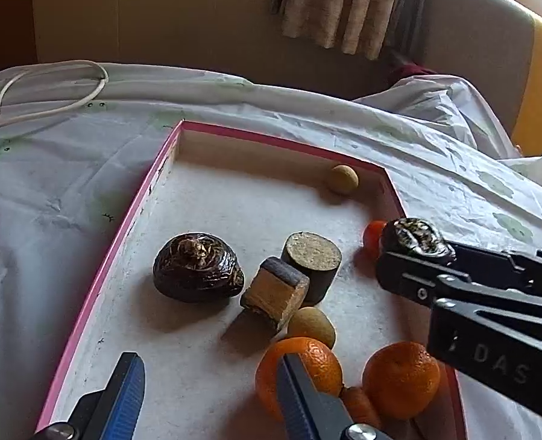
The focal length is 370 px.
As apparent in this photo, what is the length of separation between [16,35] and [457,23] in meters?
1.604

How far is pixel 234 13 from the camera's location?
1156 mm

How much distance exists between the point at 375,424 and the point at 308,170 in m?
0.219

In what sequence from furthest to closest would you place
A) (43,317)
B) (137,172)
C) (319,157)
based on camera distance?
1. (319,157)
2. (137,172)
3. (43,317)

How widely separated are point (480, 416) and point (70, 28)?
5.580ft

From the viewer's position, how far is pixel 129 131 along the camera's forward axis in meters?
0.333

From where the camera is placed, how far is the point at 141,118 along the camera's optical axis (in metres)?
0.357

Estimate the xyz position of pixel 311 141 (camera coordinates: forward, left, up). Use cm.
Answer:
(38.6, -4.4, 8.3)

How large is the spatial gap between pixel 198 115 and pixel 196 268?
0.793 feet

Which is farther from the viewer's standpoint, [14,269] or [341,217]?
[341,217]

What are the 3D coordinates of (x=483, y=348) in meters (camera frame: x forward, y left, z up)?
(0.092, -0.065, -0.035)

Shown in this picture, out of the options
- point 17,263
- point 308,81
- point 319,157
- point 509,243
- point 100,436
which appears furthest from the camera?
point 308,81

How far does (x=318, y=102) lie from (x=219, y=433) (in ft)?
1.299

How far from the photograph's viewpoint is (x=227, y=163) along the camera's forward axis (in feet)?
1.021

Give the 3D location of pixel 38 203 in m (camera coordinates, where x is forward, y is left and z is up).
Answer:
(0.237, 0.171, 0.017)

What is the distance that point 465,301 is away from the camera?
0.120 meters

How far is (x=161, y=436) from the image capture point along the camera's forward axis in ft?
0.447

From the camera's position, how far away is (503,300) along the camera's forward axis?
11.1 centimetres

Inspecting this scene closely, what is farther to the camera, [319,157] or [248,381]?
[319,157]

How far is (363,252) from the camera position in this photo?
26.8 cm

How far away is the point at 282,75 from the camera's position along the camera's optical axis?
1.271 m

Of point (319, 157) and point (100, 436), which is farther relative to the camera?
point (319, 157)

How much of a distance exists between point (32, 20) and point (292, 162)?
1.591 meters
